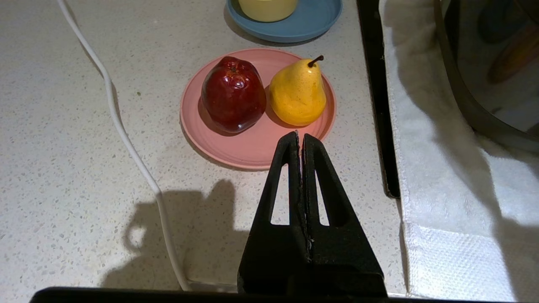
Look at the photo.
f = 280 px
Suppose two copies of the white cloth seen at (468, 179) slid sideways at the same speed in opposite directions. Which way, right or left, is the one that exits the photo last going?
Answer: Left
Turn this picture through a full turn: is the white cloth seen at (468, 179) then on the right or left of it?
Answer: Right
